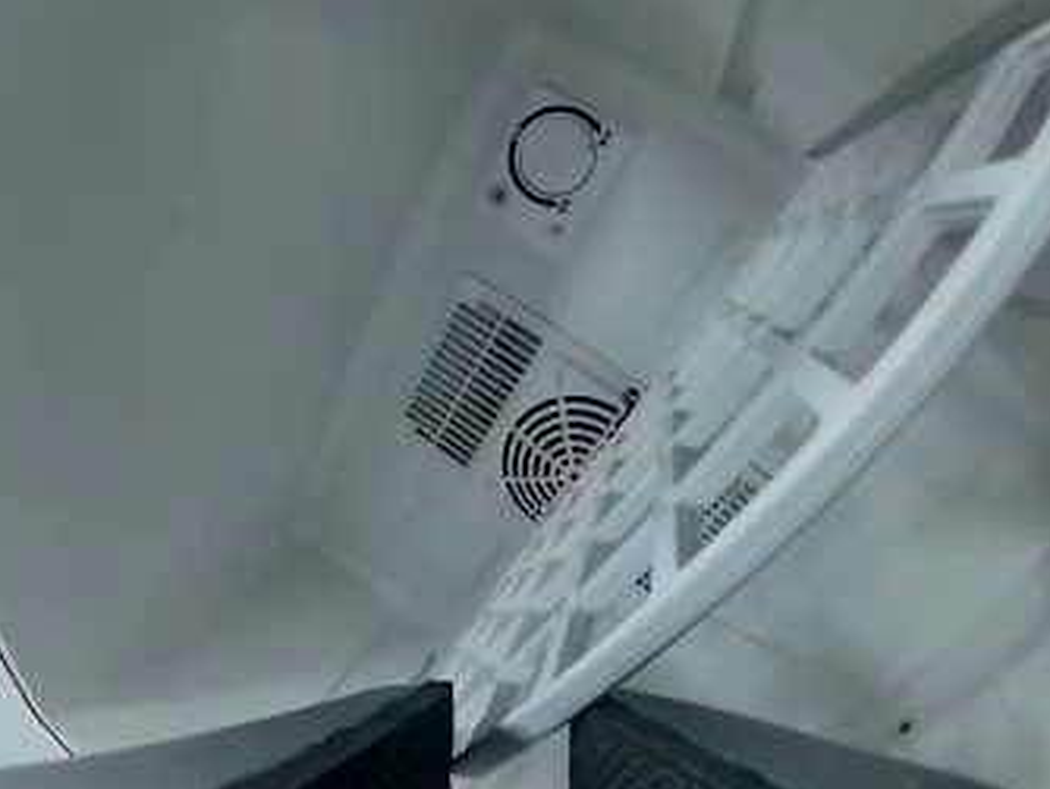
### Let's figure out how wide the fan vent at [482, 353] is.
47 millimeters

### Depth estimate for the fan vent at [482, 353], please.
245 millimeters

